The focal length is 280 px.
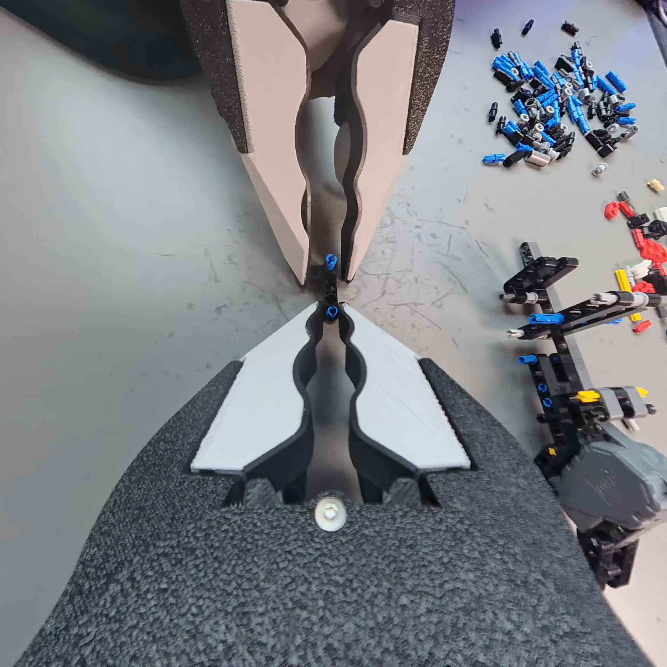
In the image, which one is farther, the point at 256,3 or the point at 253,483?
the point at 256,3

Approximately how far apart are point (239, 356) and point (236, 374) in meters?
0.05

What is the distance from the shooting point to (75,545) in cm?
11.0

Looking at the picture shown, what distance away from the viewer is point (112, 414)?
0.404ft

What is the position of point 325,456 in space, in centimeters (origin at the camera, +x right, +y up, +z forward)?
(-0.4, -6.1, 13.9)

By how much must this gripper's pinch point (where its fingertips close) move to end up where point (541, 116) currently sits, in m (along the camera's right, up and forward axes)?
(0.171, 0.164, 0.077)

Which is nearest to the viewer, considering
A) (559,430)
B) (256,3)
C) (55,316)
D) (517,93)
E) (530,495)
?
(530,495)

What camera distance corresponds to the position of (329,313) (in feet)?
0.47

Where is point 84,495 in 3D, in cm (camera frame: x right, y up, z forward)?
(-10.2, -6.6, 11.4)

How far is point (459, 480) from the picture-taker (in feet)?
0.20

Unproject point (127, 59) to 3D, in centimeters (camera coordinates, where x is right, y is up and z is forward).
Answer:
(-11.4, 15.1, 15.5)

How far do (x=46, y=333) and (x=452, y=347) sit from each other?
204mm

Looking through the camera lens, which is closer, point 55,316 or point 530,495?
point 530,495

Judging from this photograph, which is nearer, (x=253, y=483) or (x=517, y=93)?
(x=253, y=483)

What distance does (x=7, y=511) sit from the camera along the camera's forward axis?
108mm

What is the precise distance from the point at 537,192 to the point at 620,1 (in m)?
0.33

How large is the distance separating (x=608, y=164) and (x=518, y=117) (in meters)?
0.09

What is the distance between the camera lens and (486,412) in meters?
0.08

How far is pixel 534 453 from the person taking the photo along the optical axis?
0.17 metres

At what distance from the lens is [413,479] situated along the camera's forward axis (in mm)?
62

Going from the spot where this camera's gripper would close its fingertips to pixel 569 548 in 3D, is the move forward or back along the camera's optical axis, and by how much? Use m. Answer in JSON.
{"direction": "back", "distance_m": 0.102}

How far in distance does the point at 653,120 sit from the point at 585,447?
355 millimetres

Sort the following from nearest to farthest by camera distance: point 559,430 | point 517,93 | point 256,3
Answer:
point 256,3, point 559,430, point 517,93

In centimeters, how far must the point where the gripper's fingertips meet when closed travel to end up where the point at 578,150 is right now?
26.5

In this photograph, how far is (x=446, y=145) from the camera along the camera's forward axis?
0.20 meters

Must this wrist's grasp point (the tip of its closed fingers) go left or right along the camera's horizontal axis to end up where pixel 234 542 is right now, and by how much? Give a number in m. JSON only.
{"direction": "left", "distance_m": 0.017}

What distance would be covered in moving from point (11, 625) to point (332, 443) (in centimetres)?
13.2
